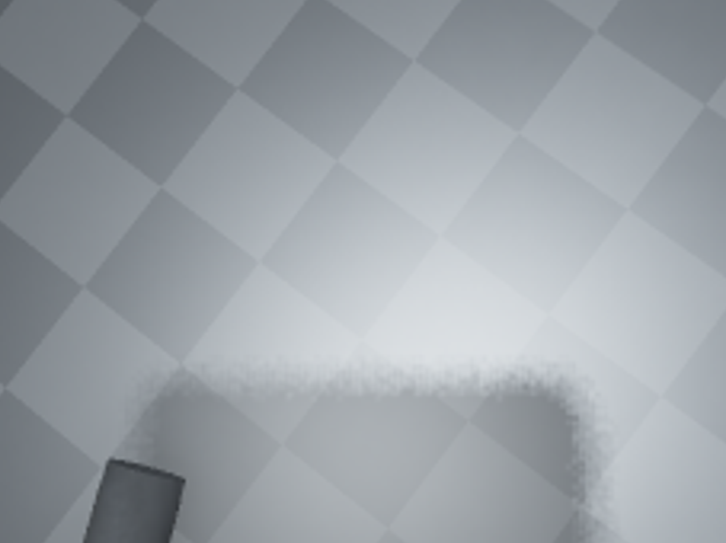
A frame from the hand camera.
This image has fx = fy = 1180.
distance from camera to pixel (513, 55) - 18.7 cm.
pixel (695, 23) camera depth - 18.6 cm.
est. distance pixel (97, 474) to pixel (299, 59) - 7.3 cm.
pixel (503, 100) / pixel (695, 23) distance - 3.2 cm.
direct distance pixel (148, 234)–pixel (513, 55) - 6.4 cm.
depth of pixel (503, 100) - 18.6 cm.
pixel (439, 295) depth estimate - 18.3 cm.
